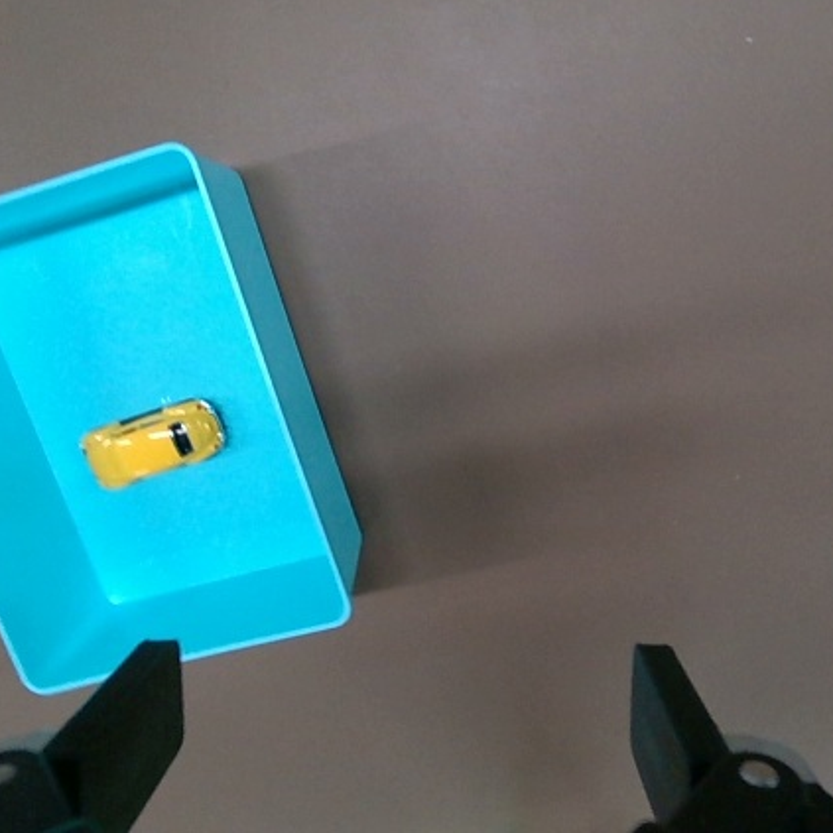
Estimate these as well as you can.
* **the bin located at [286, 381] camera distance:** 50.3 centimetres
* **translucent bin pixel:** Not in frame
